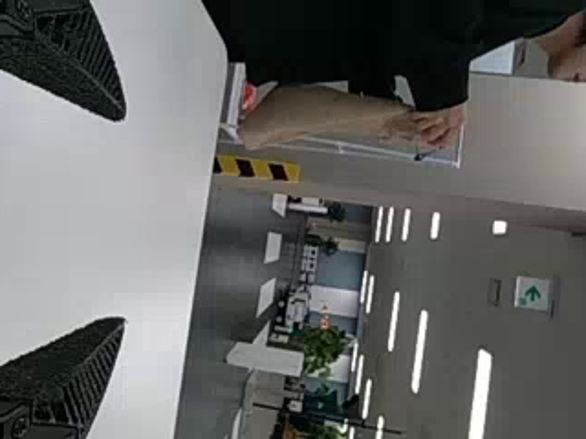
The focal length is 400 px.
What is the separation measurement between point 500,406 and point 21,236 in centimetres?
415.6

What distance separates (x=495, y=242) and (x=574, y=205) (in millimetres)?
2219

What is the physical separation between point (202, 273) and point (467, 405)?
3140mm

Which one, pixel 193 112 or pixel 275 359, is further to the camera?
pixel 275 359

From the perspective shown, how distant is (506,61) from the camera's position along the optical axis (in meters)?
2.275

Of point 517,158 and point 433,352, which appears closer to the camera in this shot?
point 517,158

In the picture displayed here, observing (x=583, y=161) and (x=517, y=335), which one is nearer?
(x=583, y=161)

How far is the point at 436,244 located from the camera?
6.371 m

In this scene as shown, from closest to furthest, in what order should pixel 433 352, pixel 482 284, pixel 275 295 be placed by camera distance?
pixel 482 284, pixel 433 352, pixel 275 295

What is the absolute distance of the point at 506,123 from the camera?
2105mm

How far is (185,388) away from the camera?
11.348ft

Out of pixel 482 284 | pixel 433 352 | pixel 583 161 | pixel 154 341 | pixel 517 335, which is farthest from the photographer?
pixel 433 352

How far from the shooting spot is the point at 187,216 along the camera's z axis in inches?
22.10

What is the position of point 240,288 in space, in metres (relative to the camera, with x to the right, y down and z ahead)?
(-0.694, 0.908, 5.237)

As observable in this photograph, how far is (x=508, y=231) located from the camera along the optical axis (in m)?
3.881

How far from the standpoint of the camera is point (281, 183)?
2.361m

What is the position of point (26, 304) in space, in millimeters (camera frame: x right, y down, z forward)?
(-194, 62, 281)

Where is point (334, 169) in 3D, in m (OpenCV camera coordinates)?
(0.222, -0.274, 2.166)

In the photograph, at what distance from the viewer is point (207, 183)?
0.625 m

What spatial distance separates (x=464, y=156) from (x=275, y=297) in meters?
7.324

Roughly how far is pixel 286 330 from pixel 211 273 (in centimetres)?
610.4

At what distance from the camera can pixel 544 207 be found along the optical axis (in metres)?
2.071

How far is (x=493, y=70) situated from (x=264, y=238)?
475.6 centimetres
